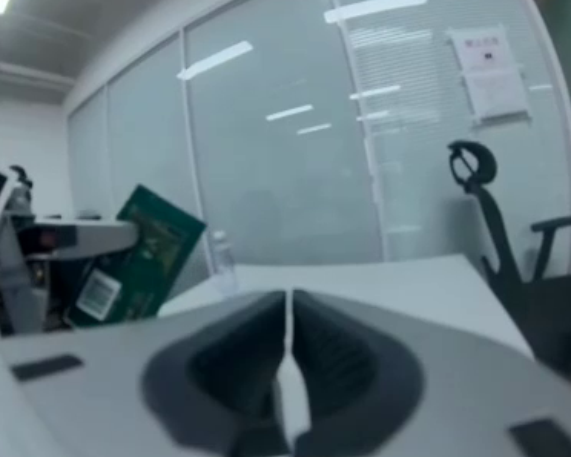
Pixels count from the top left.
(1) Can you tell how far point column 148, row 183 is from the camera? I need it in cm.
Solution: 164.9 cm
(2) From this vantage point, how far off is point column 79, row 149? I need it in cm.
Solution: 206.5 cm
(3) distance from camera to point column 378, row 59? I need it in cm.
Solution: 89.2 cm
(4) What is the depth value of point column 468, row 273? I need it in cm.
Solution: 59.9 cm
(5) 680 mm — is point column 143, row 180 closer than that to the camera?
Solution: no
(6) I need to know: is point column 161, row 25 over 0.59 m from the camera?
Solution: yes
